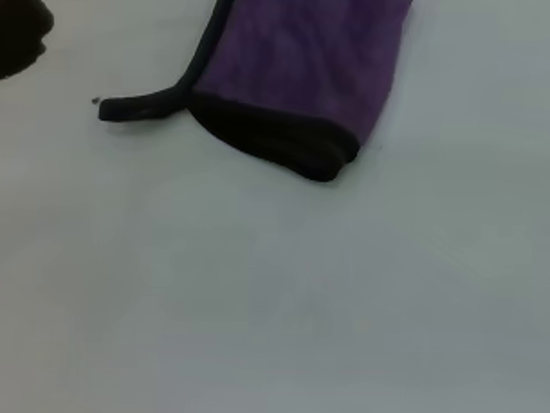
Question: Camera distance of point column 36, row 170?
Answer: Roughly 580 millimeters.

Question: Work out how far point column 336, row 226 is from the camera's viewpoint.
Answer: Roughly 549 millimeters.

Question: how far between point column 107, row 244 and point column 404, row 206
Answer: Roughly 150 millimeters.

